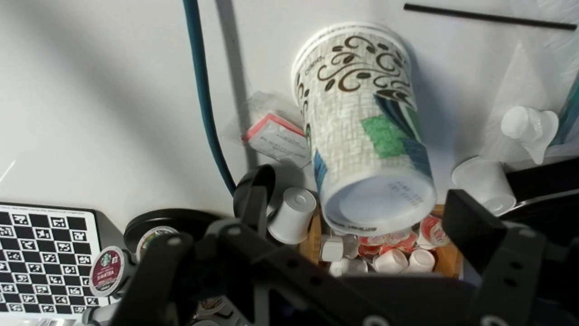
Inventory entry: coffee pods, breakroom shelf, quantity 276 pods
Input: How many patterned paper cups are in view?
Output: One
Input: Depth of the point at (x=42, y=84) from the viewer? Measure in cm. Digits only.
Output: 26.3
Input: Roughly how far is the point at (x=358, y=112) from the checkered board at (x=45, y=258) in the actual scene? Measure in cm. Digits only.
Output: 44.2
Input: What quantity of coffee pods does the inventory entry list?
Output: The entry lists 276 pods.
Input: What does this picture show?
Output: A patterned paper cup is held above a white surface by a black gripper, with coffee pods, small creamer cups and a black-and-white marker board nearby.
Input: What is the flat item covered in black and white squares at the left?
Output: A checkered marker board
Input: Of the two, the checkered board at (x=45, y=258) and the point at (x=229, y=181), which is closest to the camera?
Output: point at (x=229, y=181)
